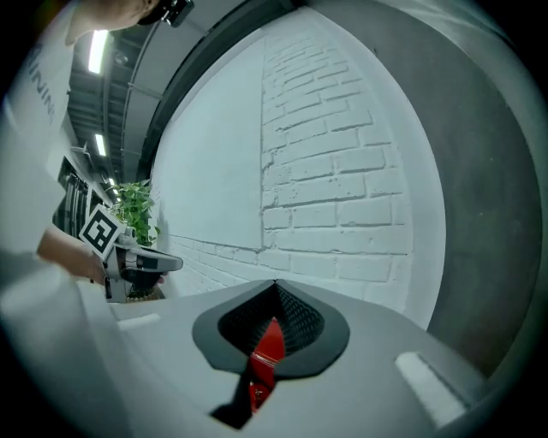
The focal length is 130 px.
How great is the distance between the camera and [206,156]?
625mm

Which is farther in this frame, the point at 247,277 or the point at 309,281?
the point at 247,277

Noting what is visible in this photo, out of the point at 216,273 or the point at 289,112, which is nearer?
the point at 289,112

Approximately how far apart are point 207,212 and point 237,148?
32.6cm

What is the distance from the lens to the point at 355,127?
0.258 metres

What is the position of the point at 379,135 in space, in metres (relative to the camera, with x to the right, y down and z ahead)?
(0.250, -0.195, 0.227)

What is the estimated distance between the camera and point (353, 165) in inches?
10.49

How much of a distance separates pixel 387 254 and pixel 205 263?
2.390 feet

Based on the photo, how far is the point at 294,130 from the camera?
352mm

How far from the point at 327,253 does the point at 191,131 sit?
125.2 centimetres

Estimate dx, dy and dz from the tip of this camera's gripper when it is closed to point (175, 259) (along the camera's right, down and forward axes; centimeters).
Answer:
(-18.3, 2.8, 10.0)

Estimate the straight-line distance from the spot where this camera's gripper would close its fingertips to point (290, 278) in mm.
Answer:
270

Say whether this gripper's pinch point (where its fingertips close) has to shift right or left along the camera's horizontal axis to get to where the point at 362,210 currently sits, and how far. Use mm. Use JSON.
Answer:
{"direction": "right", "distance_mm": 202}

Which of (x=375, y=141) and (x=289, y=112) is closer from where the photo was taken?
(x=375, y=141)

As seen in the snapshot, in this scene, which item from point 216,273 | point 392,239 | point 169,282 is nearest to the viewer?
point 392,239

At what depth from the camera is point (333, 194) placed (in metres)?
0.292

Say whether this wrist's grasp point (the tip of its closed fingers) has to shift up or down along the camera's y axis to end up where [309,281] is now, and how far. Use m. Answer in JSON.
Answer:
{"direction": "down", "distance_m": 0.117}

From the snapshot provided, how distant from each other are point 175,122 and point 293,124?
6.929ft

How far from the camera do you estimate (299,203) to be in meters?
0.340

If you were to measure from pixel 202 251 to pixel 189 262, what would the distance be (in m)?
0.218

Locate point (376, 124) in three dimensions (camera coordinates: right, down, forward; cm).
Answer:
(25.0, -22.9, 22.8)

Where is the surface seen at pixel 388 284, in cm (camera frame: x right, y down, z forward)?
(25.0, 14.9, 21.2)

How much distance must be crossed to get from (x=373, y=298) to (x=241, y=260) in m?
0.419

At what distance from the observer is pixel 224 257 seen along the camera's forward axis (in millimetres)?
507

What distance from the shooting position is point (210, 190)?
22.70 inches

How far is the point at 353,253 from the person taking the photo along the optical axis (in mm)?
262

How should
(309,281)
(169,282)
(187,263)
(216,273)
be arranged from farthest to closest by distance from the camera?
(169,282) → (187,263) → (216,273) → (309,281)
